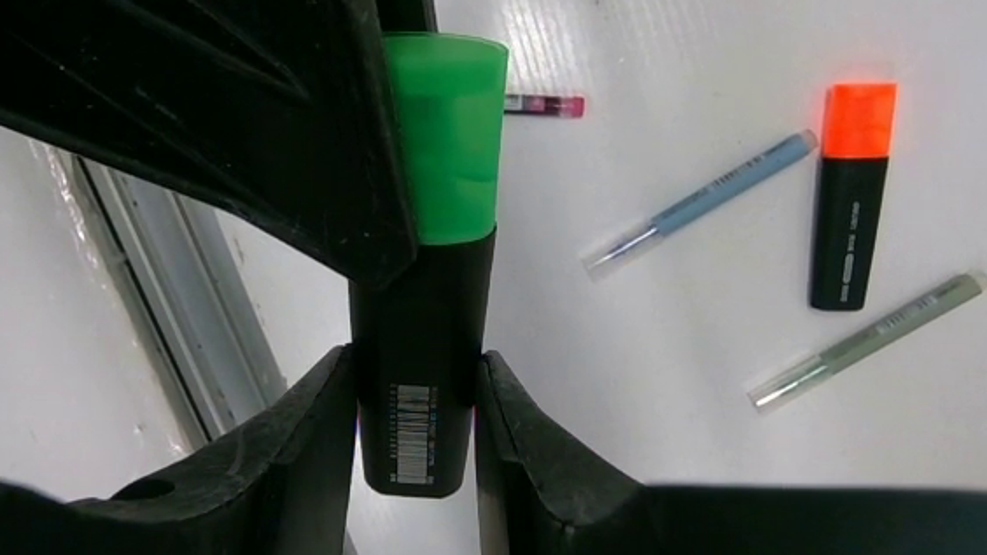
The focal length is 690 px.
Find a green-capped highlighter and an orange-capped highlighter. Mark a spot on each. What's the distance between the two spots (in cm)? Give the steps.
Green-capped highlighter: at (417, 328), depth ≈ 12.8 cm
Orange-capped highlighter: at (860, 105), depth ≈ 30.0 cm
Difference across the image ≈ 20.7 cm
Depth difference = 30.0 - 12.8 = 17.2 cm
Straight-line distance = √(difference across the image² + depth difference²) = √(20.7² + 17.2²) = 26.9 cm
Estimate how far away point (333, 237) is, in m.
0.108
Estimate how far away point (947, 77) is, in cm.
30.5
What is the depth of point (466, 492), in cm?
37.8
